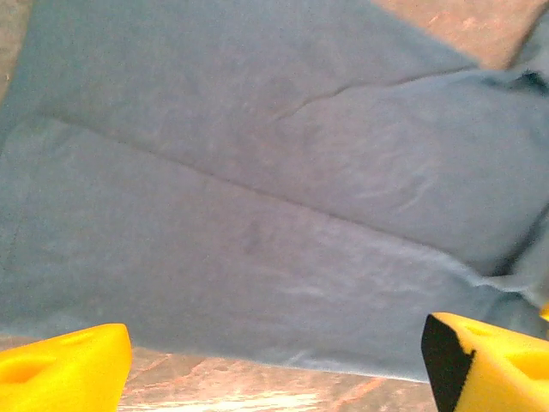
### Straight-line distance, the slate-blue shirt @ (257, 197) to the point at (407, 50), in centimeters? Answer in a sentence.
Measured point to point, the slate-blue shirt @ (257, 197) and the point at (407, 50) are 21.5 cm apart.

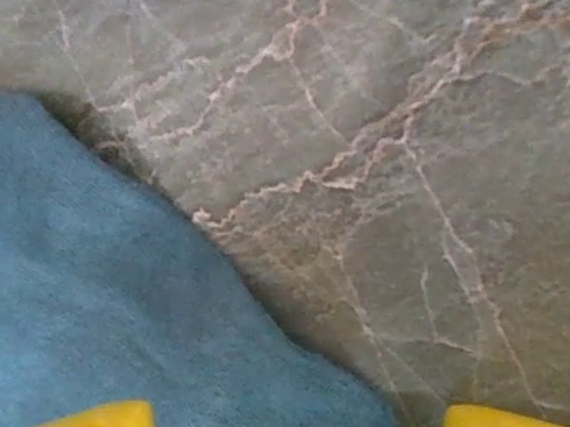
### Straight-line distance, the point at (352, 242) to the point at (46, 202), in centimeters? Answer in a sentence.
Measured point to point, the point at (352, 242) and the point at (46, 202) are 4.6 cm apart.

